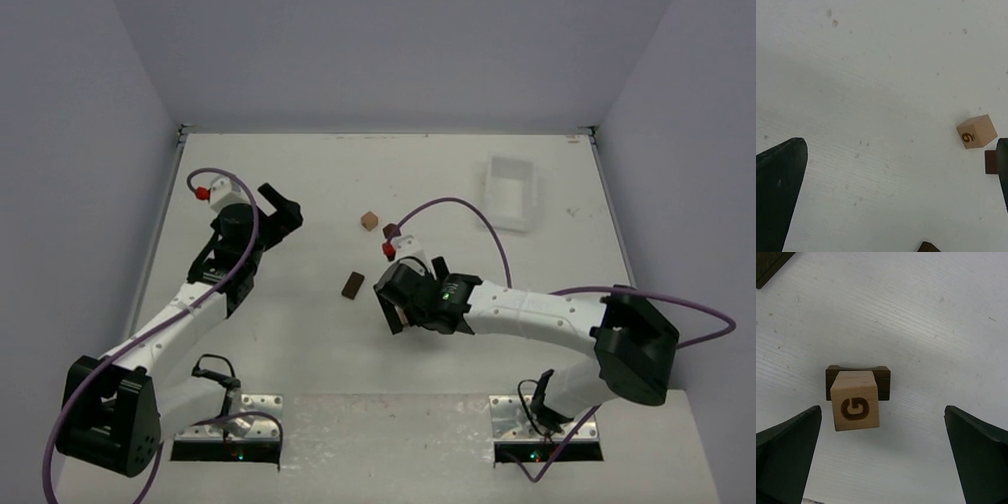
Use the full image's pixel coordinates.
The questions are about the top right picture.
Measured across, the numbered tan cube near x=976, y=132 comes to 4.1 cm.
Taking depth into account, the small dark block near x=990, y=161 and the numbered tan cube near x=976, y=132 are 6.0 cm apart.
